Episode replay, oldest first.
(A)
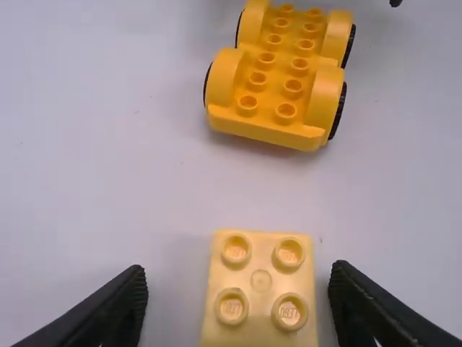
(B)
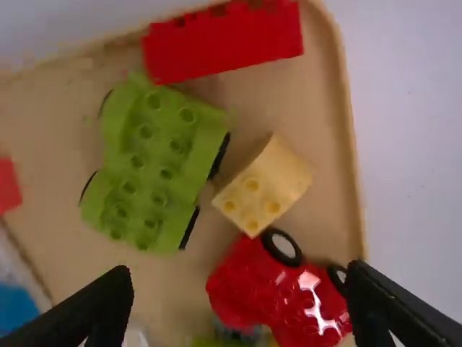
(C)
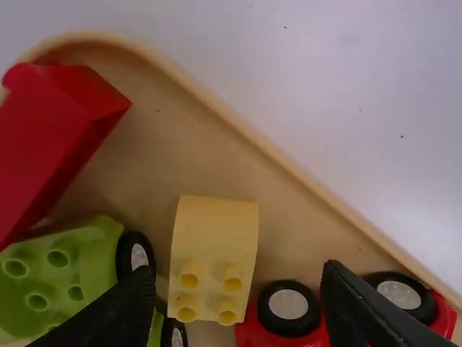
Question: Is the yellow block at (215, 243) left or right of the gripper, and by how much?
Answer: Left 0.3 inches.

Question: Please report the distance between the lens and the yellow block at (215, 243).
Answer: 4.1 inches.

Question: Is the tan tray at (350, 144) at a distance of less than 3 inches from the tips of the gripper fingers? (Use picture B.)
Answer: No.

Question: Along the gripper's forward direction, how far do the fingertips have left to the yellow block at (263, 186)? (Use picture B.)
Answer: 2.2 inches.

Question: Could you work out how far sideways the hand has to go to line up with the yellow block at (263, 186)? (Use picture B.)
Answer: Right 0.5 inches.

